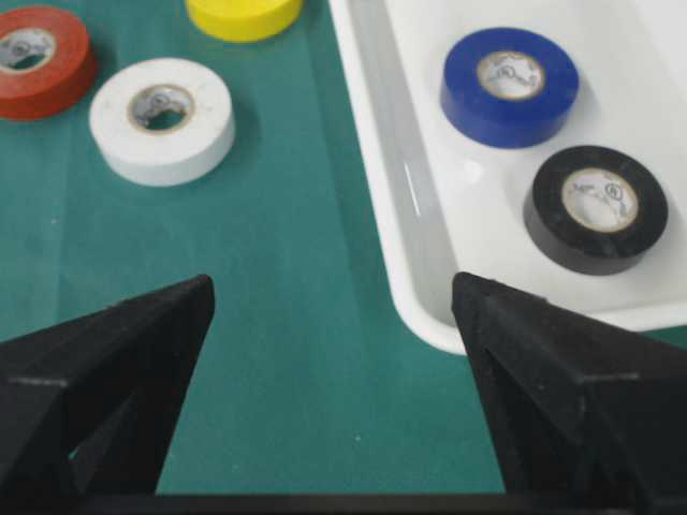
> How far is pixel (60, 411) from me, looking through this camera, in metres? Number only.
0.089
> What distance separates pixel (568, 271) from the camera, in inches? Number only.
13.6
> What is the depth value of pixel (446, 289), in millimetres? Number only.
341
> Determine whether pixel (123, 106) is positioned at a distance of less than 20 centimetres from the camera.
Nope.
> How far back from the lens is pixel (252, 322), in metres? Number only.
0.331
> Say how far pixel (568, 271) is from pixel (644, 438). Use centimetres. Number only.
28.1
